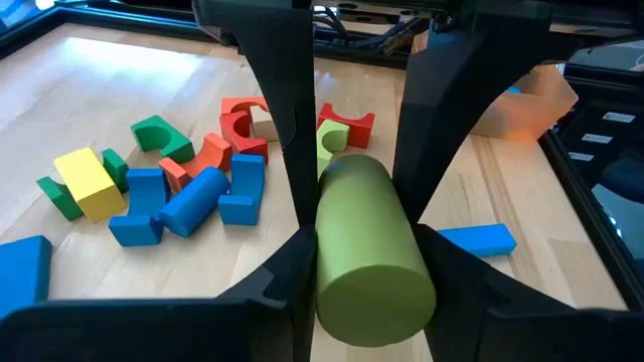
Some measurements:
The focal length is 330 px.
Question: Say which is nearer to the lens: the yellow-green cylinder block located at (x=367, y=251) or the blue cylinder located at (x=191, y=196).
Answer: The yellow-green cylinder block

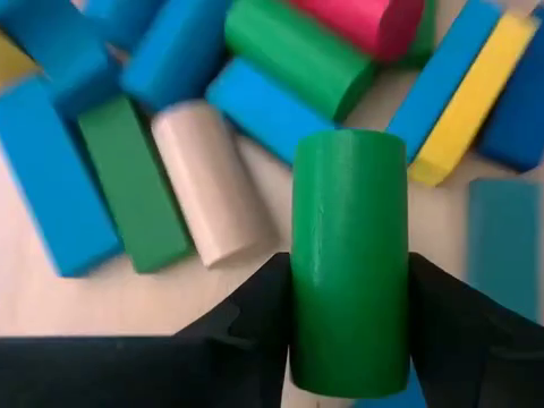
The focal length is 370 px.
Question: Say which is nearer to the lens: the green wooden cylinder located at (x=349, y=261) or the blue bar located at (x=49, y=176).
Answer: The green wooden cylinder

